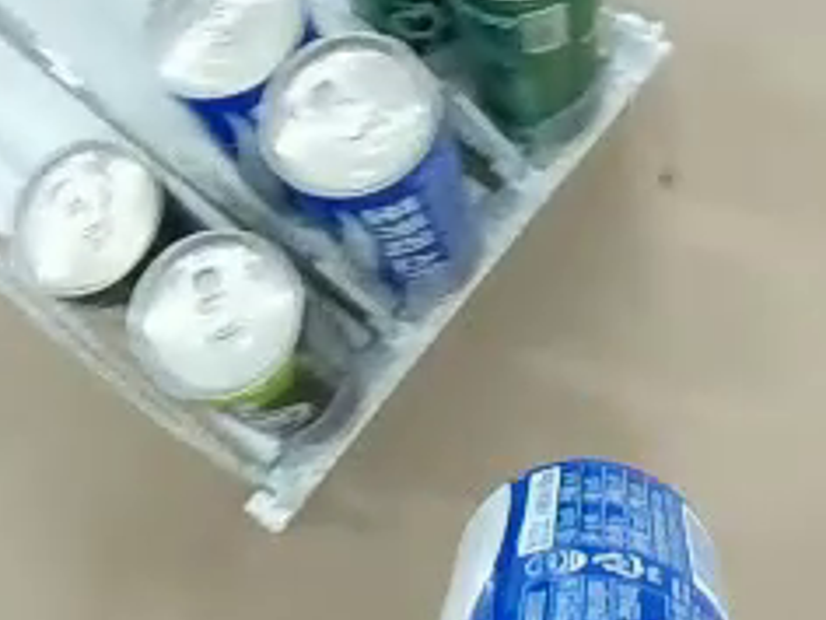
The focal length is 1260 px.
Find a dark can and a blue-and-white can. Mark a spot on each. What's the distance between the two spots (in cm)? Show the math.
Dark can: at (96, 218), depth ≈ 37.0 cm
Blue-and-white can: at (358, 145), depth ≈ 35.5 cm
Difference in the image plane ≈ 8.8 cm
Depth difference = 37.0 - 35.5 = 1.5 cm
Distance = sqrt(difference in the image plane^2 + depth difference^2) = sqrt(8.8^2 + 1.5^2) = 8.9 cm
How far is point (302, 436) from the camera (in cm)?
44.6
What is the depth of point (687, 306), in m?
0.492
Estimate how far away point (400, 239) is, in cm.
39.9
